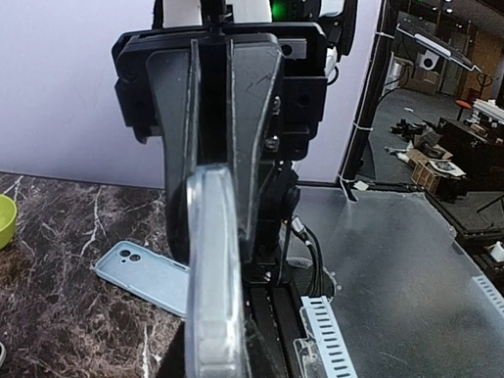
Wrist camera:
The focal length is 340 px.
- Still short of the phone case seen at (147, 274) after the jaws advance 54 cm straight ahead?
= No.
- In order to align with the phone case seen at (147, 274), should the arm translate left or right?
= left
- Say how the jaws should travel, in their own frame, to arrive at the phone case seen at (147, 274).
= 8.9 cm to the left; 23.4 cm down; 26.6 cm forward.
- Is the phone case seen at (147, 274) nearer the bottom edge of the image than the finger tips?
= No.
